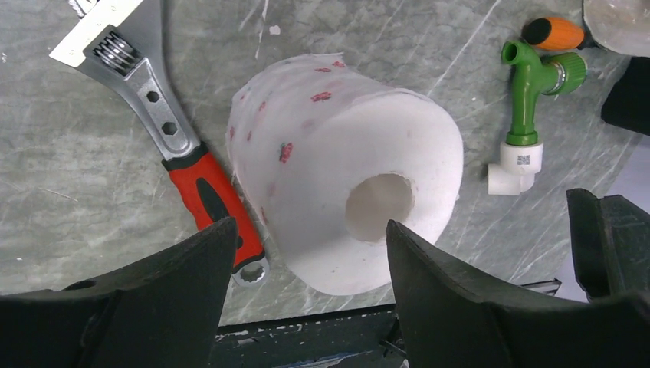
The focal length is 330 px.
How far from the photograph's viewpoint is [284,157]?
13.8 cm

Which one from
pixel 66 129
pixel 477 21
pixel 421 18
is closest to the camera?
pixel 66 129

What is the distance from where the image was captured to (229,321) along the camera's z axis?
30.6 cm

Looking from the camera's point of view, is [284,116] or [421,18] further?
[421,18]

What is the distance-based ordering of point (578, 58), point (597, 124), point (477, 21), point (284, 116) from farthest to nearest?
point (597, 124), point (578, 58), point (477, 21), point (284, 116)

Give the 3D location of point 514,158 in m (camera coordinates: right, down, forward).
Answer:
(0.188, -0.027, 0.324)

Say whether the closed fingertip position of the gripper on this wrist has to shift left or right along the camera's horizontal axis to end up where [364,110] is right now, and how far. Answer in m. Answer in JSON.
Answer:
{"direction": "right", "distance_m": 0.022}

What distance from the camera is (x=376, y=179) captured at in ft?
0.552

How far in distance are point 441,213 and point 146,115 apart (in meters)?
0.180

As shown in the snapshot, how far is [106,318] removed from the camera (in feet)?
0.195

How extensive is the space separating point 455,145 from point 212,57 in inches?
6.03

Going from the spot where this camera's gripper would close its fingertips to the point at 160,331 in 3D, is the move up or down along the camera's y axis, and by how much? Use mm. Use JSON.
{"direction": "down", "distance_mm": 18}

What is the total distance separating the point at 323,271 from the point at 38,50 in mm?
185

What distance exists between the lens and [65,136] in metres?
0.190

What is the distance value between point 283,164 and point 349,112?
1.35 inches

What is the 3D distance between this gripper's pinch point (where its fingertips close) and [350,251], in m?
0.029

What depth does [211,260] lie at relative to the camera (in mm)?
115

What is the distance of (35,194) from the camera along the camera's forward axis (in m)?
0.197

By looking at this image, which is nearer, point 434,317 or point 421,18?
point 434,317

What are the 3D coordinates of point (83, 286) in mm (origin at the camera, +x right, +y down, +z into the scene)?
(-53, 22, 73)

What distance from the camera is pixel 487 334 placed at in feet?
0.188

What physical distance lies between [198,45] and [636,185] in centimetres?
66.6

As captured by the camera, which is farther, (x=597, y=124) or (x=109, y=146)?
(x=597, y=124)

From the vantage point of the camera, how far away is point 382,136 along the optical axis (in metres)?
0.143

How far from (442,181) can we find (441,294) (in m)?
0.101

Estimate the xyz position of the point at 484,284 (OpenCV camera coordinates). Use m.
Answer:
(0.038, 0.023, 0.077)

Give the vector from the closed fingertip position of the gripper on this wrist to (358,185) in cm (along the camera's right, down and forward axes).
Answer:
(2.2, -1.8, 0.8)
